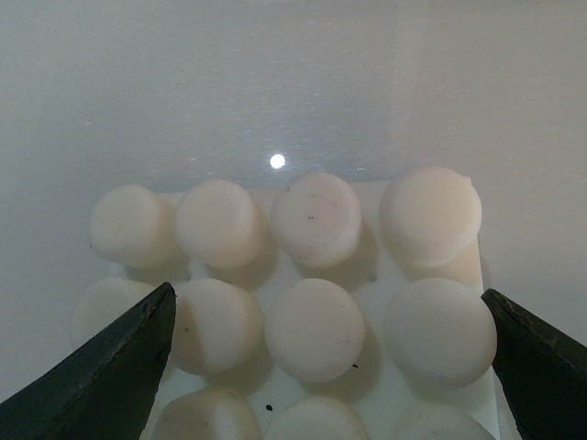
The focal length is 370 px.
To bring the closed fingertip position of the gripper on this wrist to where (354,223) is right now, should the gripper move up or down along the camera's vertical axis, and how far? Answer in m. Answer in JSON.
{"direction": "up", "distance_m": 0.023}

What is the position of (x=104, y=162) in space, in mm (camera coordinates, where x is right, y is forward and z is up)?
(-85, 163, 28)

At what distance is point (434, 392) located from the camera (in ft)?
0.309

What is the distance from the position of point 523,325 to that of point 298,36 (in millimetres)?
141

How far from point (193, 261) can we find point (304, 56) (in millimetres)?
101

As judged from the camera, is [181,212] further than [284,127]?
No

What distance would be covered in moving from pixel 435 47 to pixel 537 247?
0.087 meters

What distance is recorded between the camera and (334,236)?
0.094 m

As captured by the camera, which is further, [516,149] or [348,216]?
[516,149]

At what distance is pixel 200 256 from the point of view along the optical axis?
103 mm

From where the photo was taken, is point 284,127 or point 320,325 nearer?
point 320,325

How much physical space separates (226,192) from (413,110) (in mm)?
83

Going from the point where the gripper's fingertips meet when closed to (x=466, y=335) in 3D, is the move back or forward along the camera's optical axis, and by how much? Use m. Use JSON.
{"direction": "back", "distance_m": 0.021}

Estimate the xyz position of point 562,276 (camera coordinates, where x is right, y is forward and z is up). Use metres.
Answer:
(0.086, 0.115, -0.017)

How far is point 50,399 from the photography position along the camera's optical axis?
6.1 centimetres

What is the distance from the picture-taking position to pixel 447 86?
0.141 meters

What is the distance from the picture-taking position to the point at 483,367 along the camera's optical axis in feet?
0.253

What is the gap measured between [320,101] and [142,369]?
0.117 m

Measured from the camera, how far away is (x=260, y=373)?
10.4 cm

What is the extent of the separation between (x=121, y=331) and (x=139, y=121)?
0.117m

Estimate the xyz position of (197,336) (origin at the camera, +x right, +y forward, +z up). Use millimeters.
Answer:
(-25, 94, -29)

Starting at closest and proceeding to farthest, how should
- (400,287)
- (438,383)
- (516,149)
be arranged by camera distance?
(438,383)
(400,287)
(516,149)

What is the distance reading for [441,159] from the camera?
134 millimetres

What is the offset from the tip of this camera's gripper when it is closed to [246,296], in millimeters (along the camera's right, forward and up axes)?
(-21, 2, 2)

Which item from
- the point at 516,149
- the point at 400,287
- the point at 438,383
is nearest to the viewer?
the point at 438,383

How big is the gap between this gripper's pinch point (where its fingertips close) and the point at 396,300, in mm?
21

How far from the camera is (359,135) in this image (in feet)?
0.470
